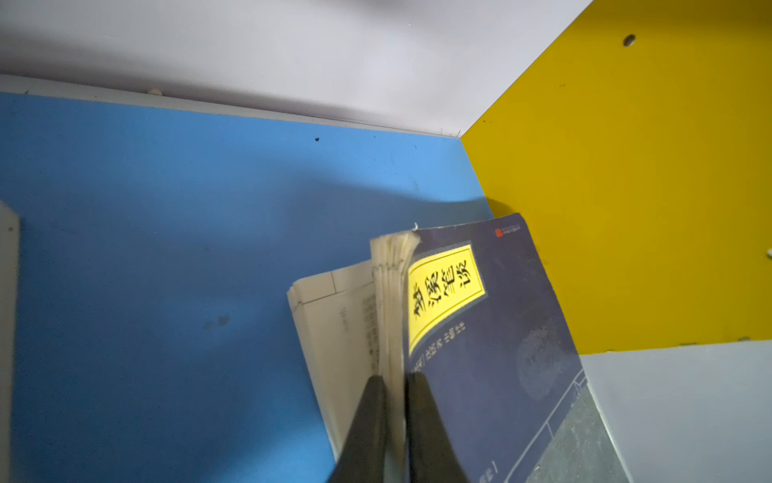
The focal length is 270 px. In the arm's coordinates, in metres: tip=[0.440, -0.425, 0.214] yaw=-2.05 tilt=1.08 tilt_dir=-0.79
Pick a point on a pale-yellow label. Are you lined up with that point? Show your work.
Pale-yellow label: pixel (443, 277)
Where the gripper would land, going straight down: (389, 391)
Gap right in the picture ≈ 0.032 m
Gap up in the picture ≈ 0.047 m
Picture right, in the arm's axes = (cos(yaw), sin(yaw)) = (cos(-2.05), sin(-2.05)) = (-0.461, -0.887)
Picture up, in the arm's axes = (-sin(yaw), cos(yaw)) = (0.887, -0.461)
Move = gap right · picture right + gap up · picture up = 0.032 · (-0.461, -0.887) + 0.047 · (0.887, -0.461) = (0.027, -0.050) m
Goal = tip + move = (0.440, -0.425) + (0.027, -0.050) = (0.467, -0.475) m
Length of the move = √(0.027² + (-0.050)²) = 0.057 m
Lined up (within 0.02 m)? 0.057 ≥ 0.02, so no
